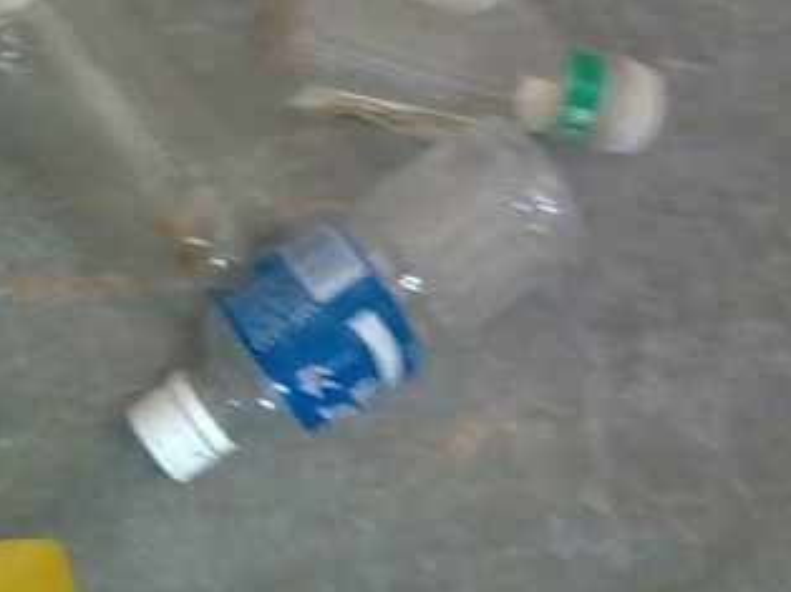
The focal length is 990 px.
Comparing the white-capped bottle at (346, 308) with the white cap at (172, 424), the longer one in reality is the white-capped bottle.
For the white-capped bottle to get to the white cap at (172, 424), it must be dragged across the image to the left.
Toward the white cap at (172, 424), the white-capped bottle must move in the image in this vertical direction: down.
